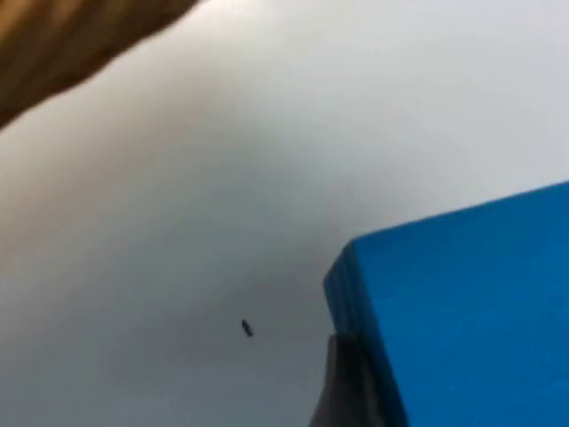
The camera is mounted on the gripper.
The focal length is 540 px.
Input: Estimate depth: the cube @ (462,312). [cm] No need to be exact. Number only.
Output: 10
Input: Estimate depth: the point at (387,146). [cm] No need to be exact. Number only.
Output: 24
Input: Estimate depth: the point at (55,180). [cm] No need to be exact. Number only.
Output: 23
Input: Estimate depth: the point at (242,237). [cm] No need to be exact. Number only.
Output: 23
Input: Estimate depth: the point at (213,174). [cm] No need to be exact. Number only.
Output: 24
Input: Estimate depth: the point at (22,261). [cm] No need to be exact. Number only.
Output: 22
